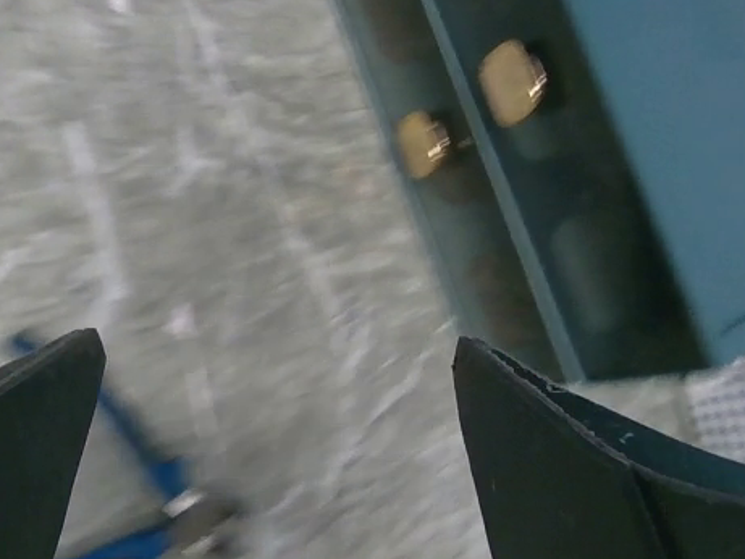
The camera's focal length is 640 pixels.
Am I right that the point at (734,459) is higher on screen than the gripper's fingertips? no
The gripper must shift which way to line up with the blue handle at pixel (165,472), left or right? left
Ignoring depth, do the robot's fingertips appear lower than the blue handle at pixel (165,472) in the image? no
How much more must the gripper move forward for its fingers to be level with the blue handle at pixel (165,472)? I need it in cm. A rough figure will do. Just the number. 4
